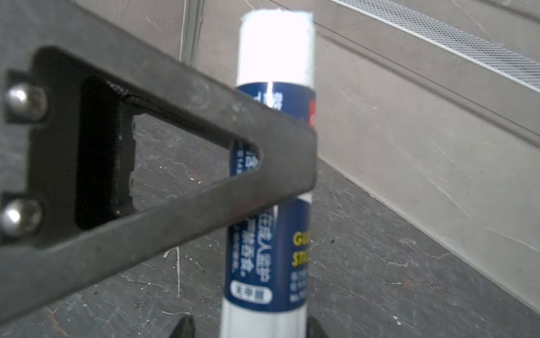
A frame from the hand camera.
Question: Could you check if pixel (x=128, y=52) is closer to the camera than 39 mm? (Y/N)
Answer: N

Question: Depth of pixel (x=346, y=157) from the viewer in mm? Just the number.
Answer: 650

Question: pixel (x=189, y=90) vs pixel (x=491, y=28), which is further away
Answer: pixel (x=491, y=28)

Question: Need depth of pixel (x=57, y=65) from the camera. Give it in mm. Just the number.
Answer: 58

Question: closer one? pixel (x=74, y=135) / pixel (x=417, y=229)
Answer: pixel (x=74, y=135)

